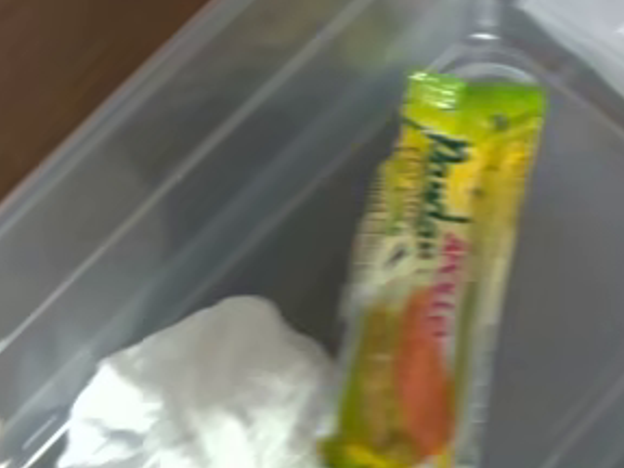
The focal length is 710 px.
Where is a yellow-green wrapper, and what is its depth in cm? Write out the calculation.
Location: (443, 291)
Edge pixels: (349, 279), (501, 304)
Apparent size = √((501 − 349)² + (304 − 279)²) = 154 px
Real size ≈ 4.4 cm
Depth = focal length × real size / apparent size = 710 × 4.4 / 154 = 20.3 cm
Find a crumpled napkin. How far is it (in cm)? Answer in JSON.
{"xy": [219, 466], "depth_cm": 18.6}
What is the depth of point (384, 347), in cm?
19.5
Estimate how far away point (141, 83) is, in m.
0.143
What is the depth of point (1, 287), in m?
0.154
